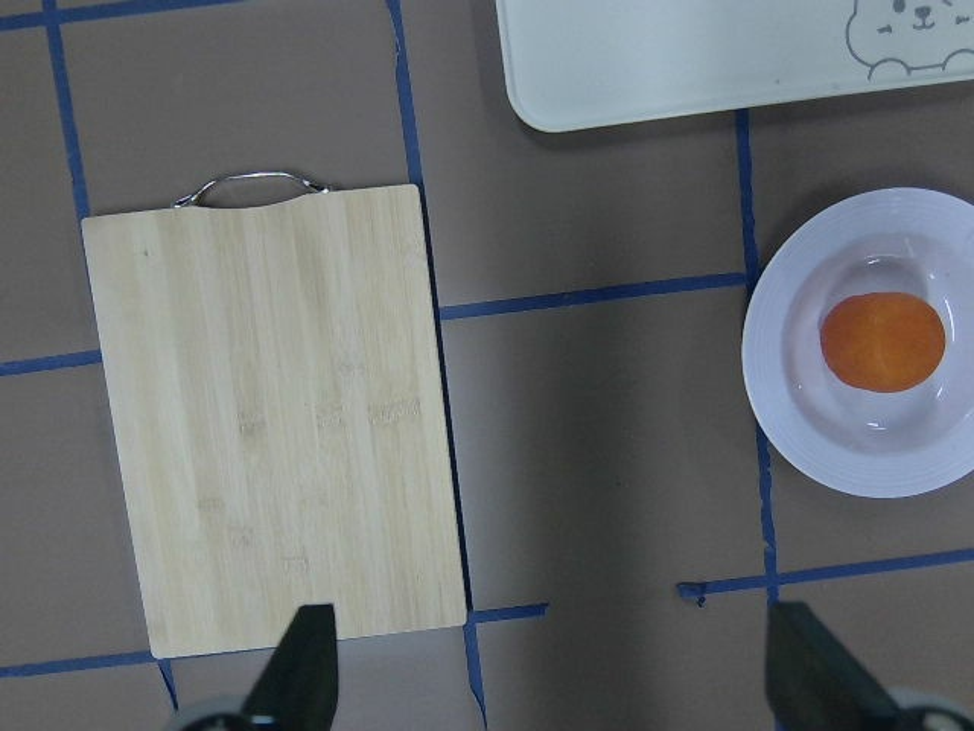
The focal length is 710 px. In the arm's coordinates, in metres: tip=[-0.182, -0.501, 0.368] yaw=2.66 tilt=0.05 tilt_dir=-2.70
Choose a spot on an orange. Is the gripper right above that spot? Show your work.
Orange: pixel (884, 341)
Where the gripper would land: (496, 408)
Gap right in the picture ~ 0.256 m
Gap up in the picture ~ 0.047 m
Picture right, in the arm's axes = (cos(yaw), sin(yaw)) = (cos(2.66), sin(2.66)) = (-0.886, 0.463)
Picture up, in the arm's axes = (-sin(yaw), cos(yaw)) = (-0.463, -0.886)
Move = gap right * picture right + gap up * picture up = 0.256 * (-0.886, 0.463) + 0.047 * (-0.463, -0.886) = (-0.249, 0.077) m
Goal = tip + move = (-0.182, -0.501) + (-0.249, 0.077) = (-0.431, -0.424) m
Distance to move = sqrt((-0.249)**2 + 0.077**2) = 0.261 m
Lined up (within 0.02 m)? 0.261 >= 0.02, so no
